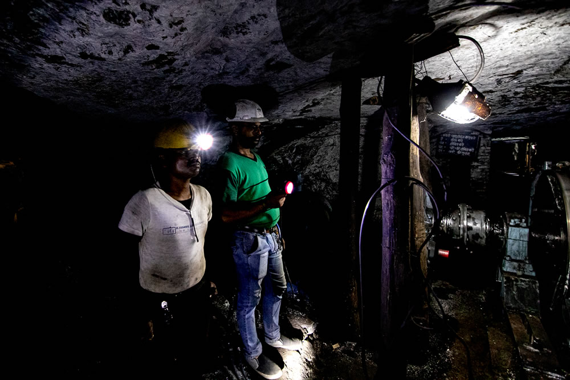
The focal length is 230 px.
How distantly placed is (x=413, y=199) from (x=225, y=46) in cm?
253

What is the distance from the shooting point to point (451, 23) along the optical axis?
2.09m

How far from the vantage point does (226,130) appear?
15.5ft

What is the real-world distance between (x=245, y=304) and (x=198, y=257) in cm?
87

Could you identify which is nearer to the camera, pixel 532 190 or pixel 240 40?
pixel 240 40

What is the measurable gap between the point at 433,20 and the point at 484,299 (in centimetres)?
531

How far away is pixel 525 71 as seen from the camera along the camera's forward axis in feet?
10.5

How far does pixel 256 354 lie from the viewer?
9.91 feet

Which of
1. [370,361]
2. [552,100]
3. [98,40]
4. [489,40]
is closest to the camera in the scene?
[98,40]

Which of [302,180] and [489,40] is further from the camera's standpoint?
[302,180]

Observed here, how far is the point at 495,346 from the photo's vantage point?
11.5 feet

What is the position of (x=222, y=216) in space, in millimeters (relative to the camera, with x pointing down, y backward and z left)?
(310, -2705, 722)

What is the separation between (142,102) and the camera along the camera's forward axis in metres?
3.13

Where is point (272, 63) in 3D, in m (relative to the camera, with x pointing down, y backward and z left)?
(-1.38, -2.55, 0.14)

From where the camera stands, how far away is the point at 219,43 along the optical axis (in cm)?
212

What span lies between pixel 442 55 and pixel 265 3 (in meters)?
2.29

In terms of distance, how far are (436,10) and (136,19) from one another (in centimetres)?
233

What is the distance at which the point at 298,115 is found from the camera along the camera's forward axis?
4711 mm

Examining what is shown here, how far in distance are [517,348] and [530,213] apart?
2.31m

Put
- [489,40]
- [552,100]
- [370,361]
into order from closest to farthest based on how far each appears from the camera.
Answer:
[489,40]
[370,361]
[552,100]

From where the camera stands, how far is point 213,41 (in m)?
2.09

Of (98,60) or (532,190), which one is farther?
(532,190)

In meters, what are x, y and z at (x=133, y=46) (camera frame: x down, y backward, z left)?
(-1.23, -2.01, 1.30)
